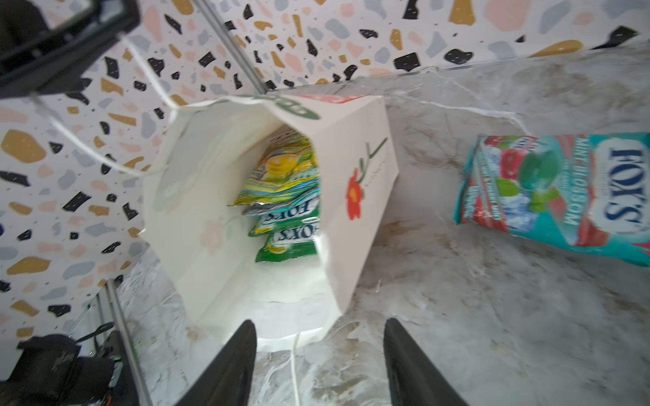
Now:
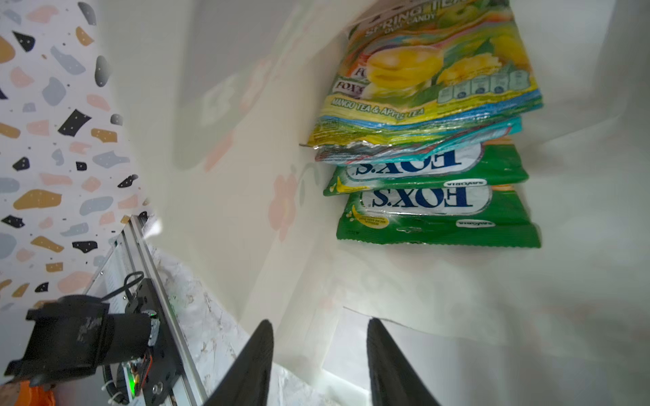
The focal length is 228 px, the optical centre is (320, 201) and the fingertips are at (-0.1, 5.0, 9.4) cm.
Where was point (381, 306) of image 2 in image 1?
[272, 296]
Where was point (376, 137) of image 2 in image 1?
[265, 199]
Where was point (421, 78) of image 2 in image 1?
[288, 169]
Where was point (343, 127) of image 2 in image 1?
[250, 195]
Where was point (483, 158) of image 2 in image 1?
[317, 207]
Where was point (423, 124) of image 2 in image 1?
[284, 191]
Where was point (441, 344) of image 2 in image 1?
[296, 306]
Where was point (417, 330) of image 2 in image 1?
[287, 303]
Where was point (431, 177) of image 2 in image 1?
[296, 218]
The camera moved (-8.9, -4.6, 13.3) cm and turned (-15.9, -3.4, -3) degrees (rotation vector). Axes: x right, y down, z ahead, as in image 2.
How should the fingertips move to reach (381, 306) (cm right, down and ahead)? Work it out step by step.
Match in image 1: (272, 296)
Lens distortion: small
Corrected for the turn = (272, 296) rotated by (15.9, 3.4, 3) degrees = (286, 225)
Disparity in x = 286 - 381 = -95 px
Pixels from centre = 286 - 320 = -34 px
Depth = (focal length × move right - pixels from centre × move ahead) / disparity = (228 × (-8.9) - (-34) × 13.3) / (-95) = (-2029.2 - (-452.2)) / (-95) = -1577 / (-95) = 16.6 cm
Right of the camera ≈ 4.5 cm
Down from the camera ≈ 7.2 cm
Offset = (right, down, depth) - fingertips = (4.5, 7.2, 16.6) - (-0.1, 5.0, 9.4) = (4.6, 2.2, 7.2) cm
Between the fingers? no
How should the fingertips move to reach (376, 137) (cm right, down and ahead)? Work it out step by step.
Match in image 1: (265, 199)
Lens distortion: small
Corrected for the turn = (265, 199) rotated by (15.9, 3.4, 3) degrees = (279, 132)
Disparity in x = 279 - 376 = -97 px
Pixels from centre = 279 - 320 = -41 px
Depth = (focal length × move right - pixels from centre × move ahead) / disparity = (228 × (-8.9) - (-41) × 13.3) / (-97) = (-2029.2 - (-545.3)) / (-97) = -1483.9 / (-97) = 15.3 cm
Right of the camera ≈ 3.8 cm
Down from the camera ≈ -4.0 cm
Offset = (right, down, depth) - fingertips = (3.8, -4.0, 15.3) - (-0.1, 5.0, 9.4) = (3.9, -9.0, 5.9) cm
Between the fingers? no
